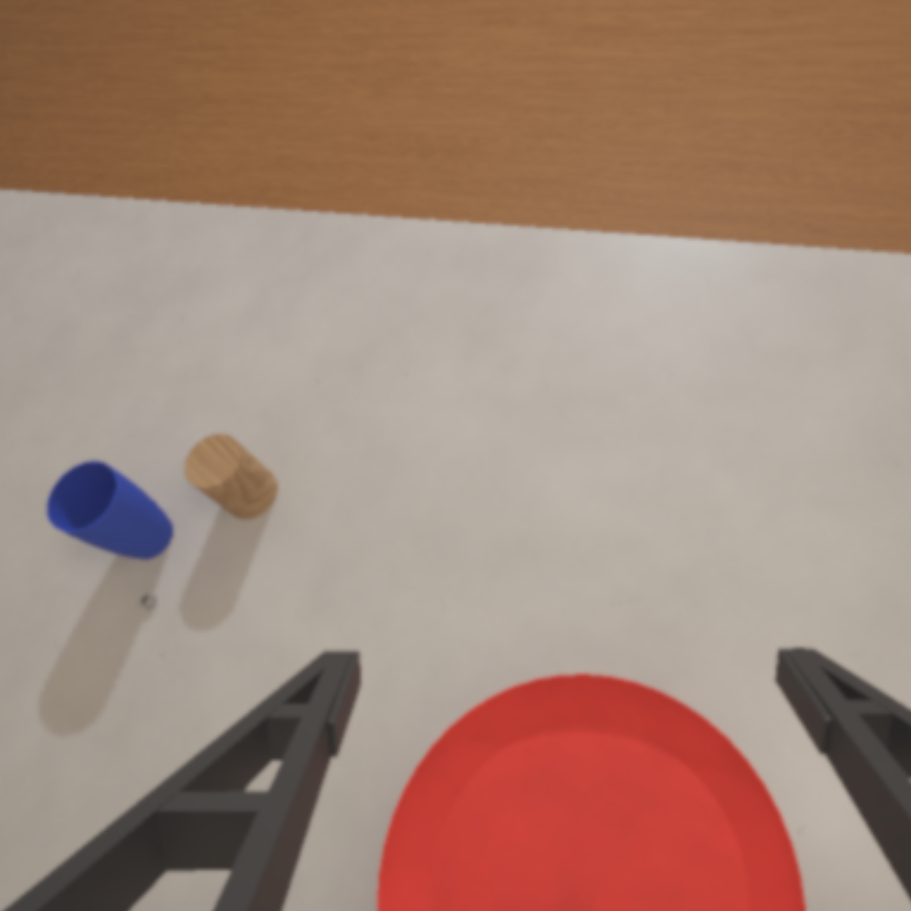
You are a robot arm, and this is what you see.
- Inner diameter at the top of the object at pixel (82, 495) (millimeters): 44 millimeters
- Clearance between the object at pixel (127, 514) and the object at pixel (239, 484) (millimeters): 32 millimeters
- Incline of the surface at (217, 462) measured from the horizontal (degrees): 0°
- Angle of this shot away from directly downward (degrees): 31°
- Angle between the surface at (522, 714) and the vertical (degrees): 55°
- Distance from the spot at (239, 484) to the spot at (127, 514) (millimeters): 66 millimeters
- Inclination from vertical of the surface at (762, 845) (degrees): 55°
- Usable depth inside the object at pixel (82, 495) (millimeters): 60 millimeters
